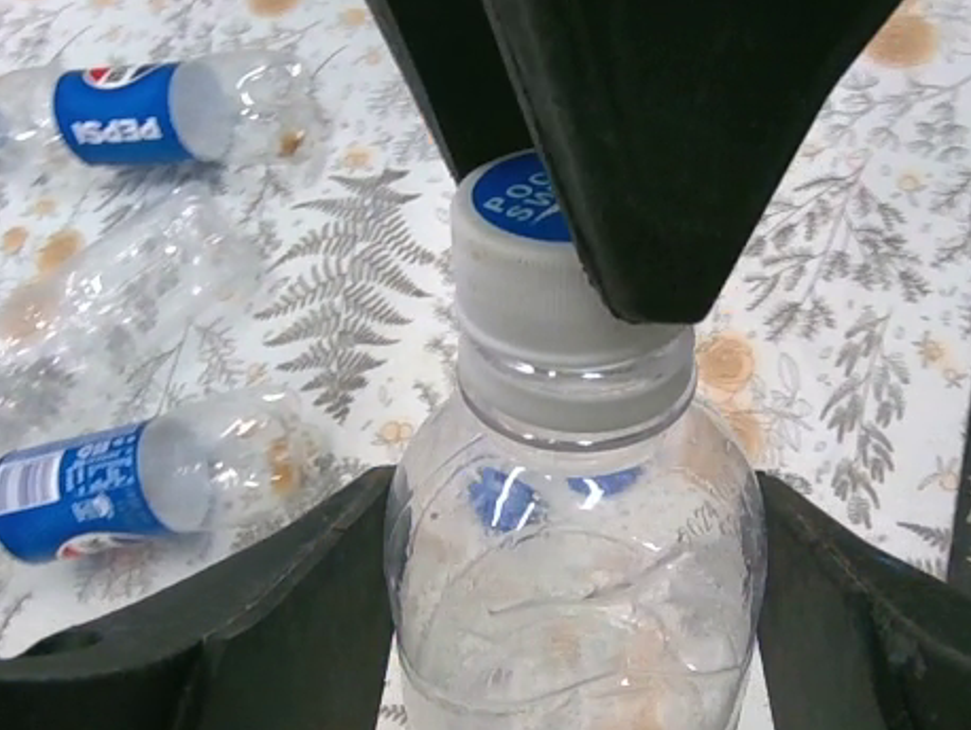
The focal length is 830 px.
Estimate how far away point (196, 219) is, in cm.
49.3
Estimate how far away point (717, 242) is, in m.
0.080
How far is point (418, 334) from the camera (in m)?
0.443
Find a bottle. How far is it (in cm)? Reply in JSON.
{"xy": [575, 535], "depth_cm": 11.1}
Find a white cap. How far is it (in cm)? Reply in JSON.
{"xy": [528, 306], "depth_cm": 9.5}
